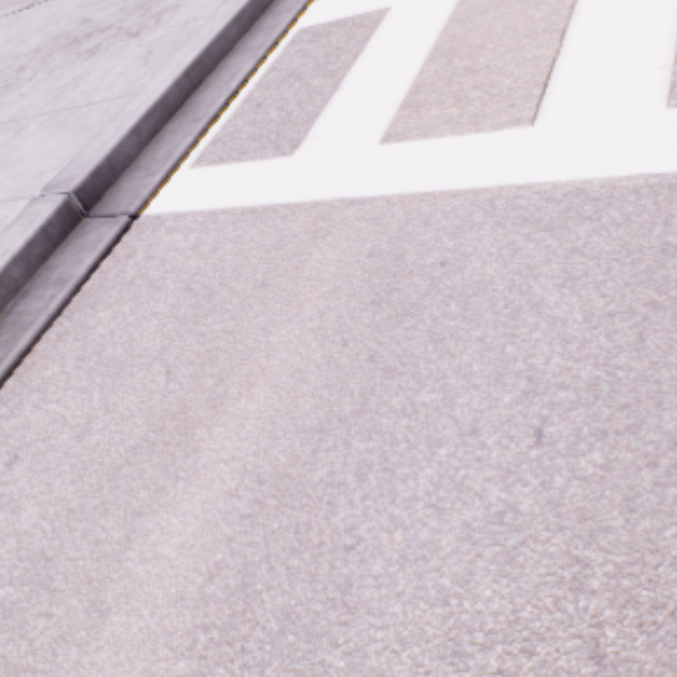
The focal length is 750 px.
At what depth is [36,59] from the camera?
7530 mm

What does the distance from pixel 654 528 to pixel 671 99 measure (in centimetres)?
207

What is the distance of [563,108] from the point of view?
11.9 feet

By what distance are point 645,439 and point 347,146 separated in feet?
7.96

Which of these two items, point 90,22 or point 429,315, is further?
point 90,22

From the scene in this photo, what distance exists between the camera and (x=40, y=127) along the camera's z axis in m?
5.75

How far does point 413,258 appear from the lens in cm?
328

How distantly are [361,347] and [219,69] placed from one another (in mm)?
3573

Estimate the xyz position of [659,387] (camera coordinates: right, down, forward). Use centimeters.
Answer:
(95, 12, 244)

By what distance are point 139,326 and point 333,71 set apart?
93.7 inches

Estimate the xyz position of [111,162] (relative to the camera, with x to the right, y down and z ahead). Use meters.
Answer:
(-1.54, -1.20, 4.81)

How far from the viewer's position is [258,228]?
3.91 metres

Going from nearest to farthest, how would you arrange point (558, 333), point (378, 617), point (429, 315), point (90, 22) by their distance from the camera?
point (378, 617) < point (558, 333) < point (429, 315) < point (90, 22)

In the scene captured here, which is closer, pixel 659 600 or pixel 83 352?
pixel 659 600

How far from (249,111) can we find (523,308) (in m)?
2.92

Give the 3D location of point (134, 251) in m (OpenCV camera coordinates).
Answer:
(-1.20, -0.52, 4.25)

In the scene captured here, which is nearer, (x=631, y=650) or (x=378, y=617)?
(x=631, y=650)

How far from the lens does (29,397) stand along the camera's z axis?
363 cm

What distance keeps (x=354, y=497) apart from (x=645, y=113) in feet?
7.07

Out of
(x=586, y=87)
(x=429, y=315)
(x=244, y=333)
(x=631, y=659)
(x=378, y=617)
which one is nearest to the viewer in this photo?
(x=631, y=659)

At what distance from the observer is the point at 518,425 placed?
8.28ft

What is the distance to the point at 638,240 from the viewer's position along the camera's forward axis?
288cm

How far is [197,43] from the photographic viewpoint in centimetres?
562
